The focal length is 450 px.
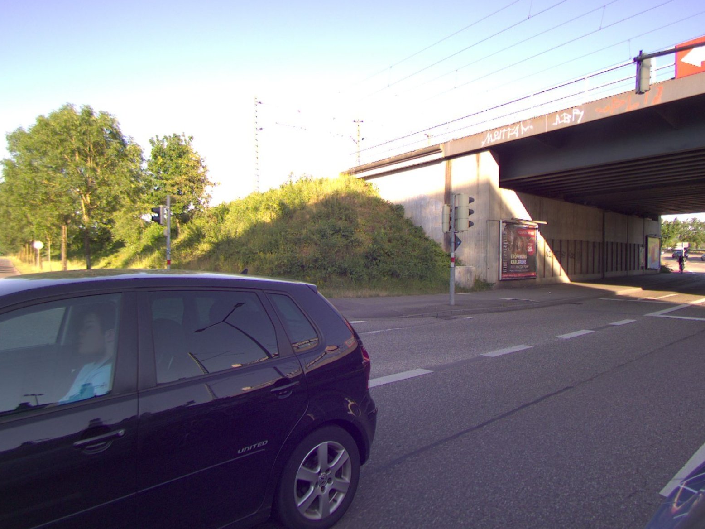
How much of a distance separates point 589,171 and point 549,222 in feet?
14.2

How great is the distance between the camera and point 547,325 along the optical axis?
10917 mm

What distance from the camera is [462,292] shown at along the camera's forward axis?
18.2 m

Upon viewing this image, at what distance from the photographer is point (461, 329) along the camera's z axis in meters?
10.3

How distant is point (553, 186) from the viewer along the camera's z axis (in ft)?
83.4

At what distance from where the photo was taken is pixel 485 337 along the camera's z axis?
905cm

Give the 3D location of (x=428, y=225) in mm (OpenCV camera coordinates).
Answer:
(3922, -1979, 23677)

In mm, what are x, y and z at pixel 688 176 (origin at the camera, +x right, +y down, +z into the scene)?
(17544, -4436, 24321)

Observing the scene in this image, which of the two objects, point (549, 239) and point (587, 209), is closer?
point (549, 239)

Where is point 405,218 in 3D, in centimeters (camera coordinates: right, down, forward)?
(287, -244, 2479)

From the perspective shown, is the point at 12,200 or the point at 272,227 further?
the point at 12,200

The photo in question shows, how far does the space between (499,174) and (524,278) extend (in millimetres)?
5350

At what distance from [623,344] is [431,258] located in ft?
42.6

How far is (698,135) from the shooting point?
15991mm

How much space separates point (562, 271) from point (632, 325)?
16.1 meters

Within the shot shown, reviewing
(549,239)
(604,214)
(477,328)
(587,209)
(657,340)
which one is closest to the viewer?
(657,340)

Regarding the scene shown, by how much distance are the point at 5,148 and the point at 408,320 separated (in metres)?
28.1

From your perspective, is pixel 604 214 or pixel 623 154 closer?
pixel 623 154

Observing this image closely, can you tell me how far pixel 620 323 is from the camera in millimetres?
11033

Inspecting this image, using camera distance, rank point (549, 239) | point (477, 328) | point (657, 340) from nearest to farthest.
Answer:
point (657, 340) < point (477, 328) < point (549, 239)

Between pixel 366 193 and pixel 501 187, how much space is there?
784 centimetres

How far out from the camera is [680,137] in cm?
1641

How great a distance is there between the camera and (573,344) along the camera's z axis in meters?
8.41
